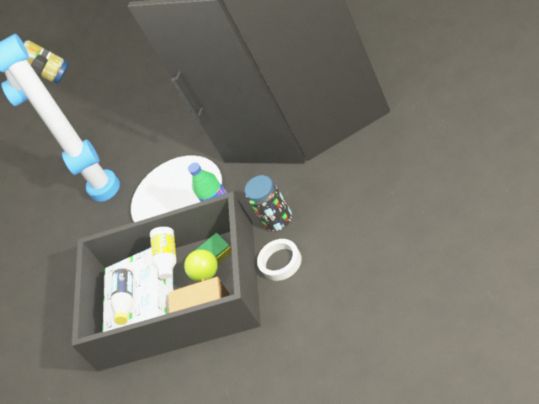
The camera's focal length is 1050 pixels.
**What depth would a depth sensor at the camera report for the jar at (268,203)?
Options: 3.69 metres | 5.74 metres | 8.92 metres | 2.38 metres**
2.38 metres

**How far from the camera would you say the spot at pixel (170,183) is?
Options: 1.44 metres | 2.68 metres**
2.68 metres

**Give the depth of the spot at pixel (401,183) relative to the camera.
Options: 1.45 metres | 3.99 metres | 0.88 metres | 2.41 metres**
2.41 metres

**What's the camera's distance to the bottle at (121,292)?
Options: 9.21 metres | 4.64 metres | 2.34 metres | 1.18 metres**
2.34 metres

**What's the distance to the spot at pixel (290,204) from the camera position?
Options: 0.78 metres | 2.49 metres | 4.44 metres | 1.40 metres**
2.49 metres

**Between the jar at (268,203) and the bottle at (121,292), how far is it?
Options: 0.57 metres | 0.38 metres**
0.38 metres

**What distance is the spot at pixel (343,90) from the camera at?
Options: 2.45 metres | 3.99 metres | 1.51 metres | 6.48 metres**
2.45 metres

